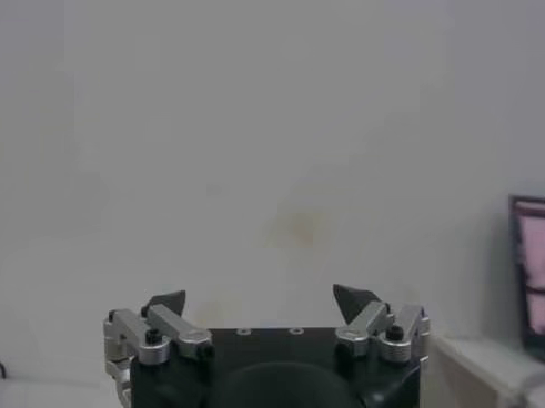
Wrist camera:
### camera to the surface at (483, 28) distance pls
Estimated at 0.69 m.

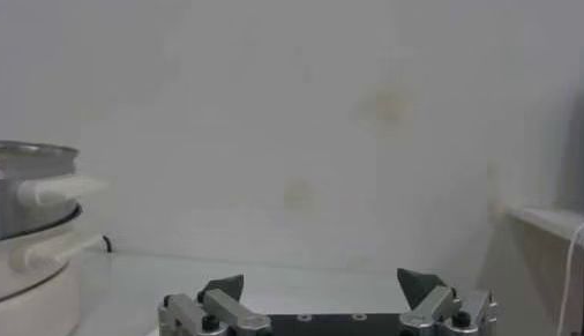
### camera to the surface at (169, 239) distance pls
Estimated at 0.75 m.

